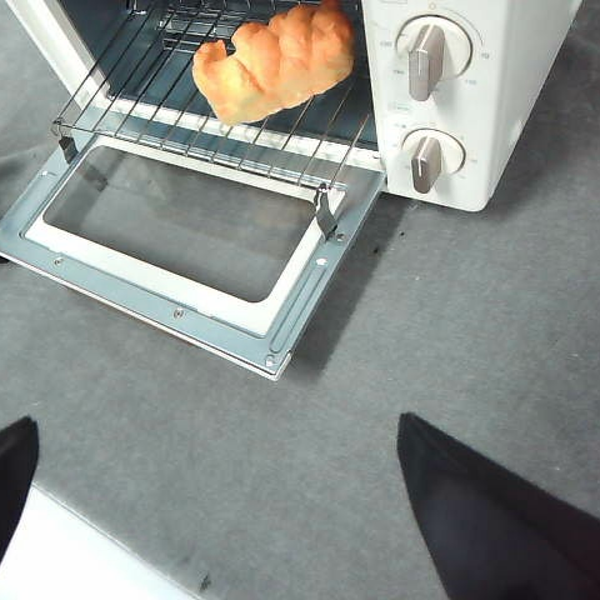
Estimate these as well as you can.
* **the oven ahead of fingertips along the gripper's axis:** 35cm
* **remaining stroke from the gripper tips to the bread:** 28cm
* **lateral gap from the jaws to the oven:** left 1cm
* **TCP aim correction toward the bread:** right 4cm and up 8cm
